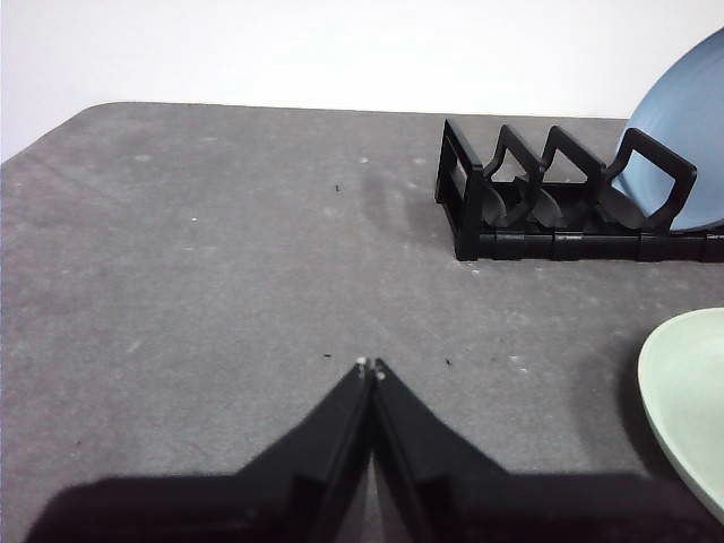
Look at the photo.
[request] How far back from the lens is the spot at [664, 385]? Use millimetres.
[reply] From the viewpoint of this photo, the spot at [664, 385] is 280 mm away.
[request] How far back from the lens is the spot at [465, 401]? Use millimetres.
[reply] From the viewpoint of this photo, the spot at [465, 401] is 280 mm away.
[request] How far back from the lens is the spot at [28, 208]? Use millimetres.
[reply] From the viewpoint of this photo, the spot at [28, 208] is 438 mm away.
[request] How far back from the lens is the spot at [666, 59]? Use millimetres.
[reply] From the viewpoint of this photo, the spot at [666, 59] is 726 mm away.
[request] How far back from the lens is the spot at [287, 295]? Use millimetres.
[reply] From the viewpoint of this photo, the spot at [287, 295] is 352 mm away.
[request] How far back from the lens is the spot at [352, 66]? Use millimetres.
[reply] From the viewpoint of this photo, the spot at [352, 66] is 717 mm away.
